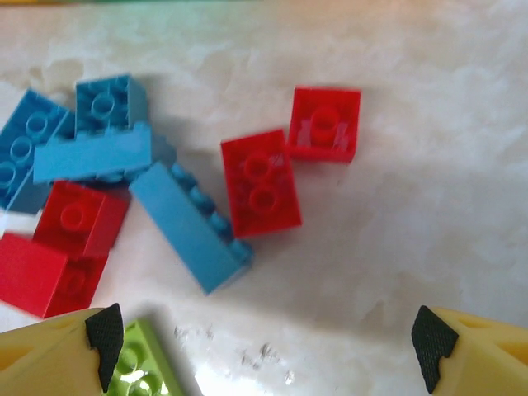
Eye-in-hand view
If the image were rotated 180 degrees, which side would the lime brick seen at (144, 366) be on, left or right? right
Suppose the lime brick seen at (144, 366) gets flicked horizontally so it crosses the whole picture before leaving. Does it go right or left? right
